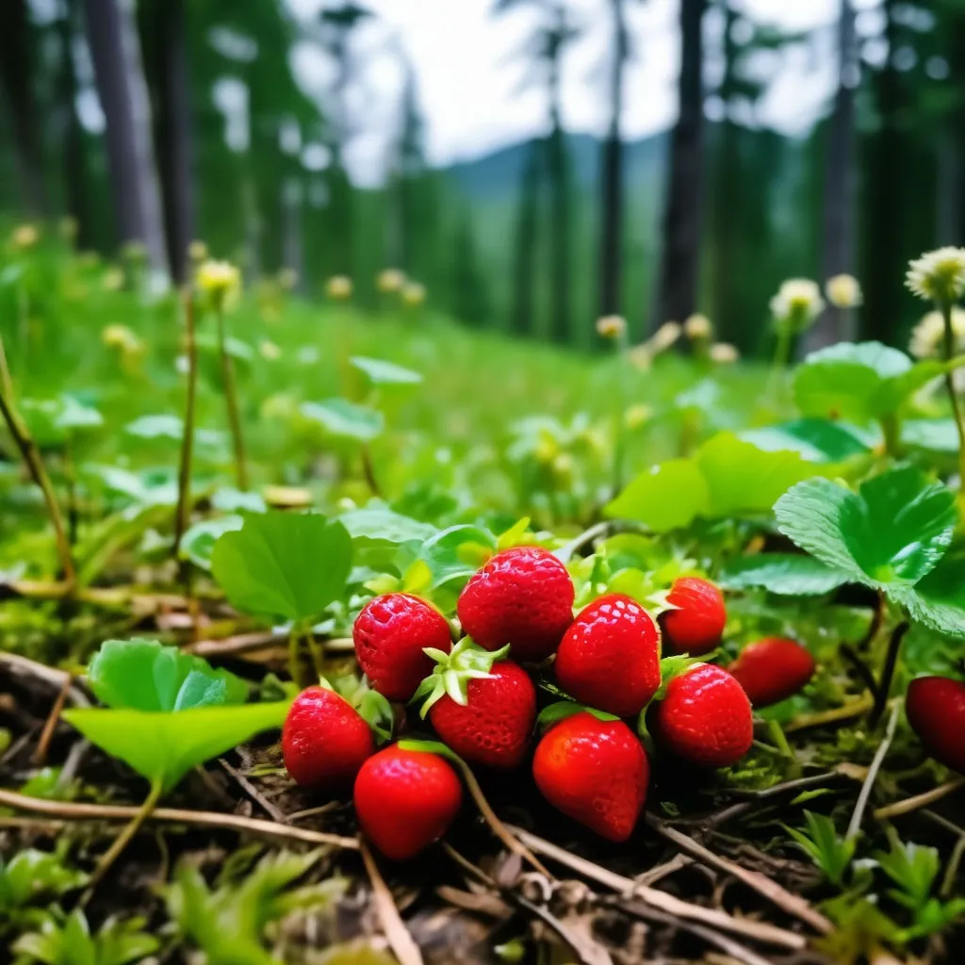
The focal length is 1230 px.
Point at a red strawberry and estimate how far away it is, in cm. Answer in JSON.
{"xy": [611, 656], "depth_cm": 19.7}
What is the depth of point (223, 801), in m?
0.213
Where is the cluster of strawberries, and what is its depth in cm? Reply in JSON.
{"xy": [507, 696], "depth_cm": 19.9}
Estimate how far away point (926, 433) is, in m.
0.304
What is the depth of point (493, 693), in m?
0.199
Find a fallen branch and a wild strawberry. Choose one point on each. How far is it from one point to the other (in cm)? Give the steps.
Fallen branch: pixel (663, 896), depth: about 19.1 cm
Wild strawberry: pixel (594, 773), depth: about 19.2 cm
Gap across the image: about 2.2 cm
Depth gap = 19.2 - 19.1 = 0.1 cm
Total distance = sqrt(gap across the image^2 + depth gap^2) = sqrt(2.2^2 + 0.1^2) = 2.2 cm
